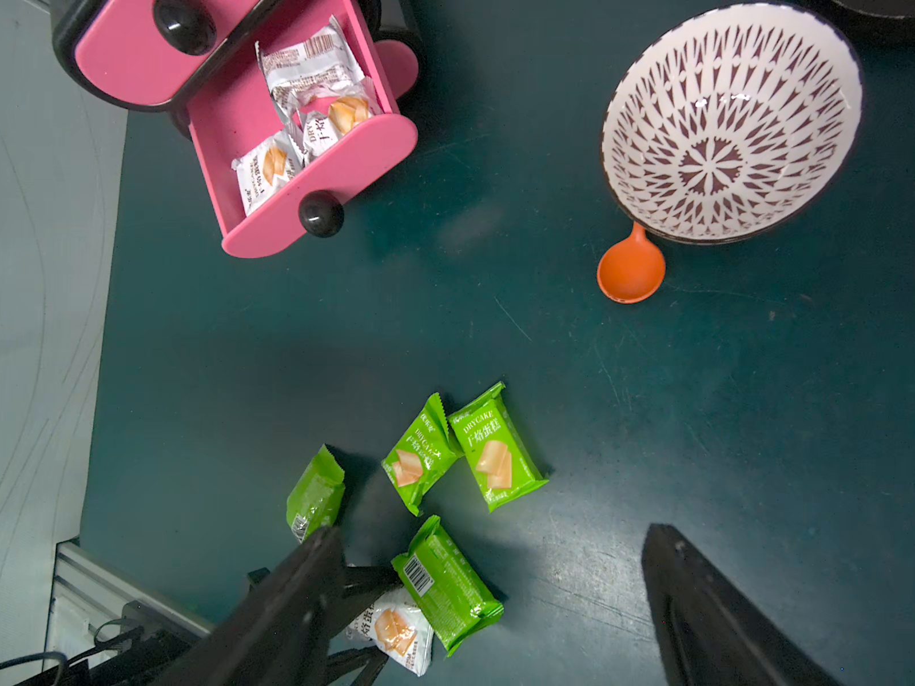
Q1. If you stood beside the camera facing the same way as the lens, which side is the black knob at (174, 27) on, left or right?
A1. left

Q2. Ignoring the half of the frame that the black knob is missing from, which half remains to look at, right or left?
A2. left

